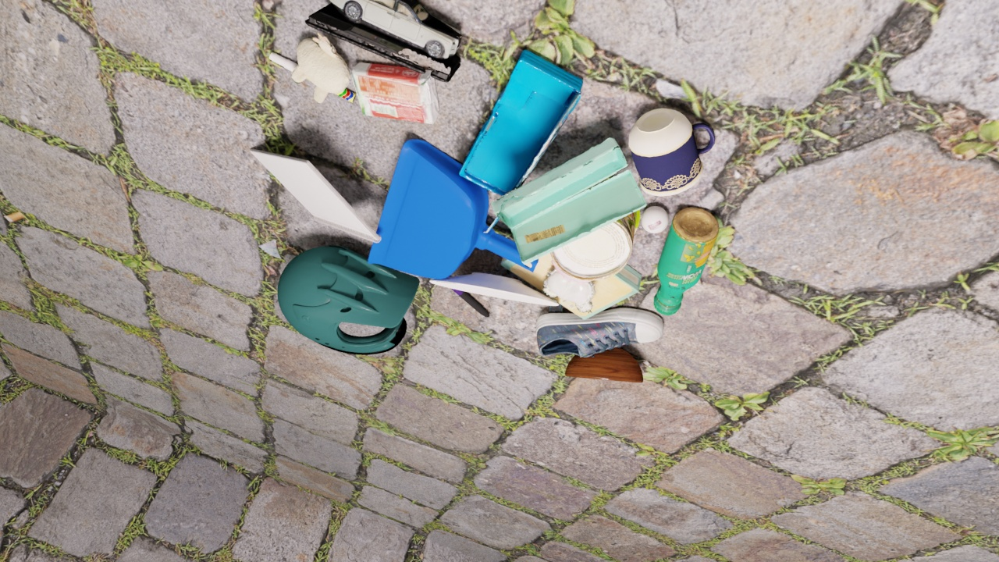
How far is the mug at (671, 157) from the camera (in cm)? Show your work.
Opposite edges: (627, 142), (715, 142)
Actual size: about 11.3 cm
Size in the image = 715 - 627 = 88 px
Focal length: about 720 px
Distance = focal length * actual size / size in the image = 720 * 11.3 / 88 = 92.5 cm
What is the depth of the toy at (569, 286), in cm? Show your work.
Opposite edges: (543, 281), (591, 303)
Actual size: about 8.5 cm
Size in the image = sqrt((591 - 543)^2 + (303 - 281)^2) = 53 px
Distance = focal length * actual size / size in the image = 720 * 8.5 / 53 = 115.5 cm
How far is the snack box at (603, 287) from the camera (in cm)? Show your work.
Opposite edges: (500, 263), (640, 282)
Actual size: about 23.7 cm
Size in the image = sqrt((640 - 500)^2 + (282 - 263)^2) = 141 px
Distance = focal length * actual size / size in the image = 720 * 23.7 / 141 = 121.0 cm
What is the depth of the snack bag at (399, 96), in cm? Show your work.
Opposite edges: (354, 86), (437, 97)
Actual size: about 11.8 cm
Size in the image = sqrt((437 - 354)^2 + (97 - 86)^2) = 84 px
Distance = focal length * actual size / size in the image = 720 * 11.8 / 84 = 101.1 cm
